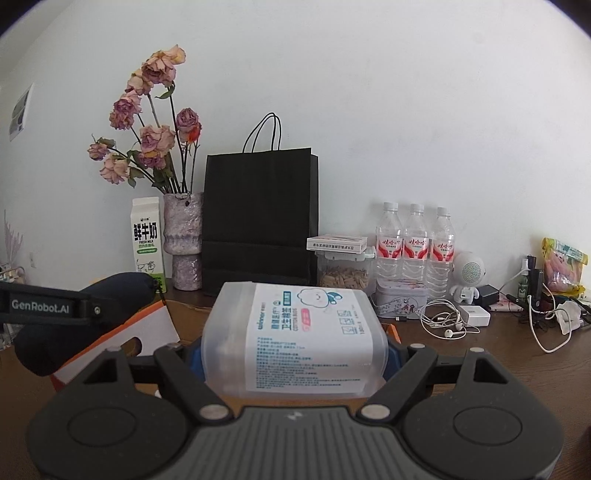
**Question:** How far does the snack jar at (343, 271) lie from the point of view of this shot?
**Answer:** Approximately 539mm

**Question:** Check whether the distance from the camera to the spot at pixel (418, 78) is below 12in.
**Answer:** No

